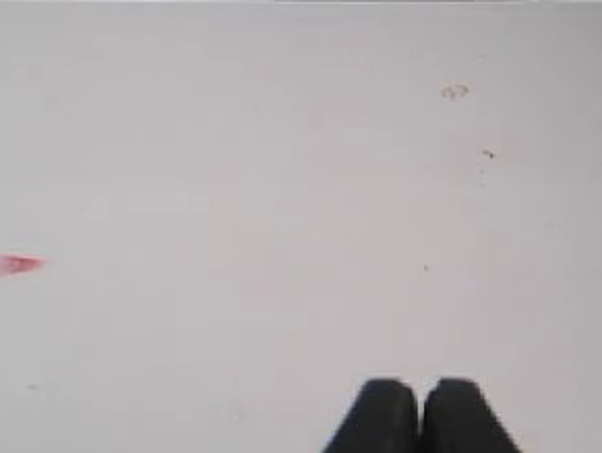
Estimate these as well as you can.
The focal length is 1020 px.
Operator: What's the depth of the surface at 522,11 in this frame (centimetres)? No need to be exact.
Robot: 65
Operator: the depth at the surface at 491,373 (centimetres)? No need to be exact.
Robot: 38
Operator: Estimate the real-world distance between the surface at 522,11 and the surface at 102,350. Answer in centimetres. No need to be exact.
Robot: 38
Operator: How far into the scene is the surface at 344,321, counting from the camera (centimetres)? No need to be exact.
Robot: 41
